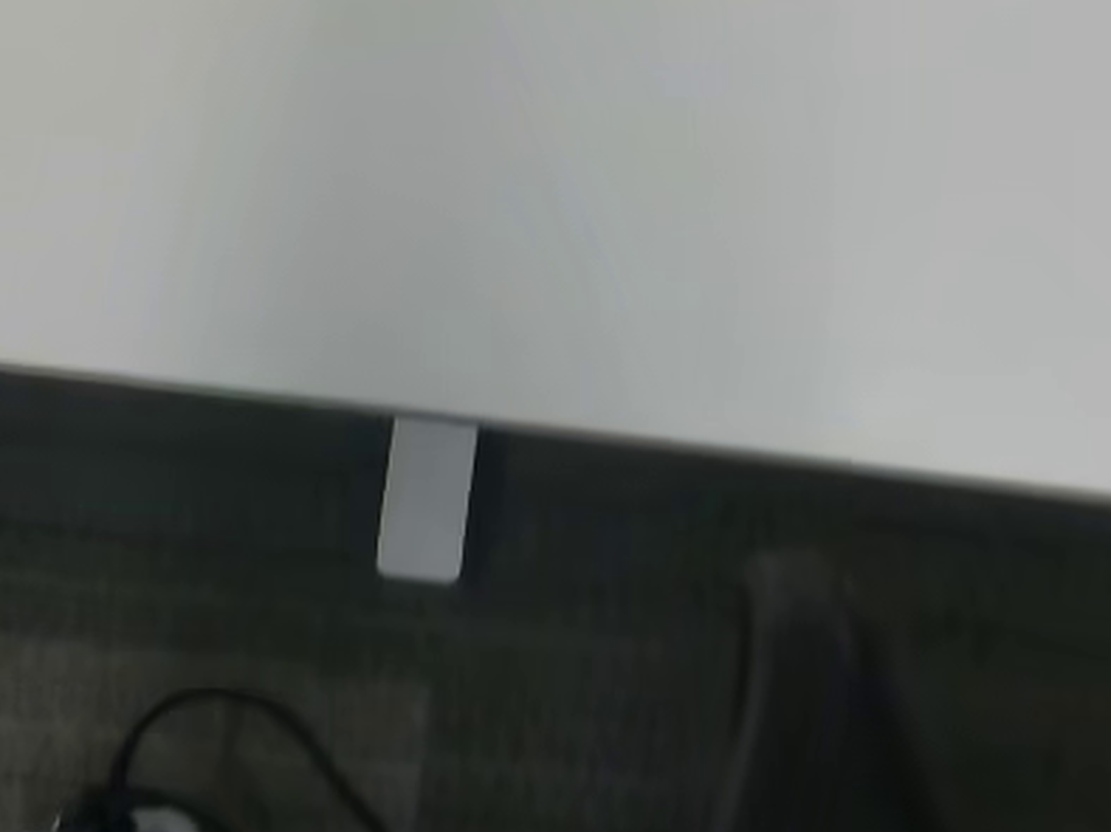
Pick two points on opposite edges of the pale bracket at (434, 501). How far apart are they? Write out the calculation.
Real span ≈ 6.8 cm
Edges: (384, 496), (468, 506)
Apparent span = √((468 - 384)² + (506 - 496)²) = 85 px
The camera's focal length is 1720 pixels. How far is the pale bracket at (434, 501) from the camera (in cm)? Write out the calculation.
Distance = focal length · real span / apparent span = 1720 · 6.8 / 85 = 137.6 cm
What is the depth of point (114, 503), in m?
1.435
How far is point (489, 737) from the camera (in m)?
1.371
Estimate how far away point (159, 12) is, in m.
0.501
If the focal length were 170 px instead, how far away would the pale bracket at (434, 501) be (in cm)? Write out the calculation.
Distance = focal length · real span / apparent span = 170 · 6.8 / 85 = 13.6 cm
